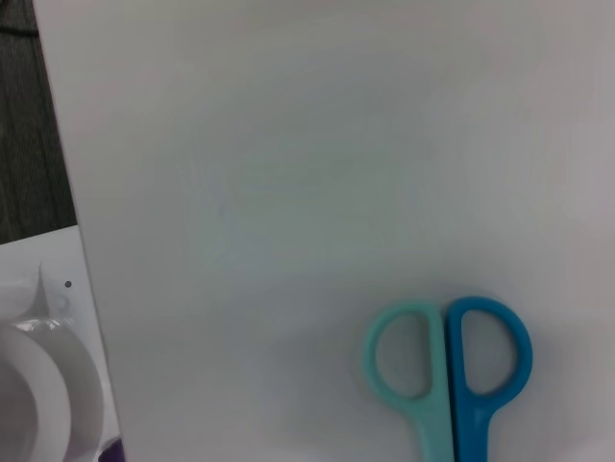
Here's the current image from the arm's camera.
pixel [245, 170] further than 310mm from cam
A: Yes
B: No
B
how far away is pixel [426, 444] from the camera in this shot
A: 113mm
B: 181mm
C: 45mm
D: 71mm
B
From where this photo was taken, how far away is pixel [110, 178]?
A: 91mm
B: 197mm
B
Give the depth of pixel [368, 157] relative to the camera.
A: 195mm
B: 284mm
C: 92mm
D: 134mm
A
